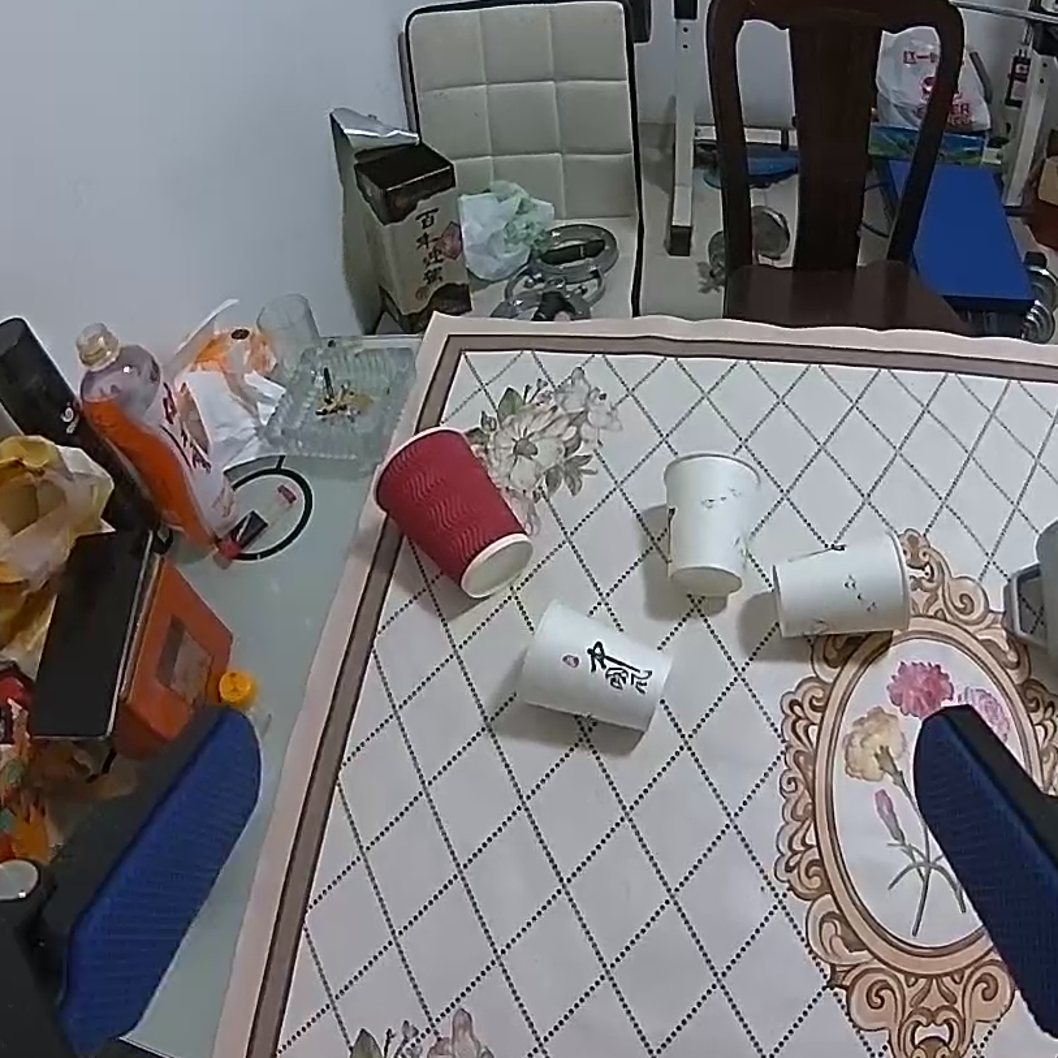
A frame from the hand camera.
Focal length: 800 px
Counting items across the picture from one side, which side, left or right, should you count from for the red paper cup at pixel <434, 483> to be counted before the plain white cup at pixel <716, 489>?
left
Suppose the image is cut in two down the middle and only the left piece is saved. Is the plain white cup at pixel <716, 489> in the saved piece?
no
